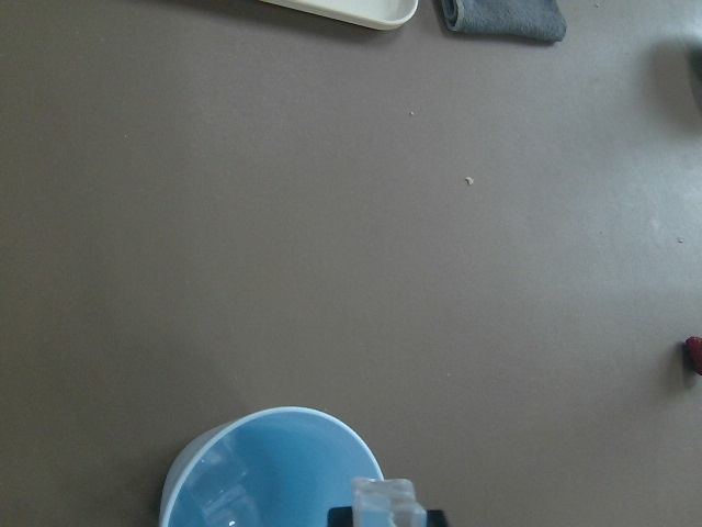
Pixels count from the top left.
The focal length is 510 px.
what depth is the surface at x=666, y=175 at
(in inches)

17.7 in

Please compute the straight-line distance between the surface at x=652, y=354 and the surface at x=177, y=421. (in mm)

342 mm

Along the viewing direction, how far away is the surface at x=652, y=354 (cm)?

38.4 cm

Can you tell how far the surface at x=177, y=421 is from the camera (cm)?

22.9 cm

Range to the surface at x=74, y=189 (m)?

0.232 m

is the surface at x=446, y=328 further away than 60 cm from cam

No

